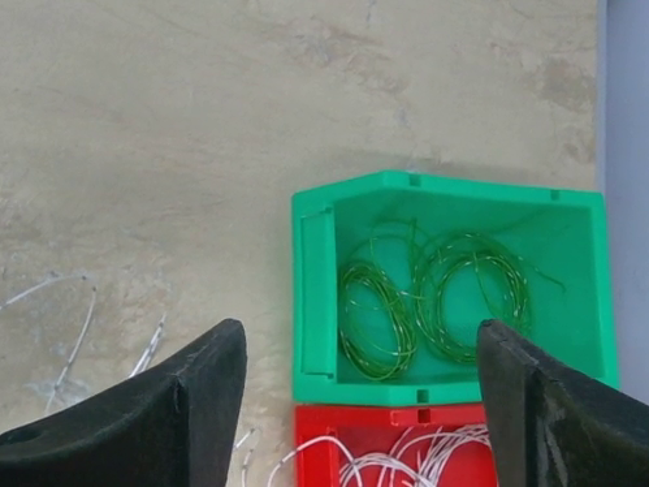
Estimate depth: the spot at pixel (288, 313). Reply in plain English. I'd estimate 13.8 inches.
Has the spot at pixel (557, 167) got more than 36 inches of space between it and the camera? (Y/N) N.
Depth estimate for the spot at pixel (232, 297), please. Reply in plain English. Somewhere near 13.5 inches.
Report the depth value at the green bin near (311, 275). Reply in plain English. The camera is 12.6 inches from the green bin near (311, 275).
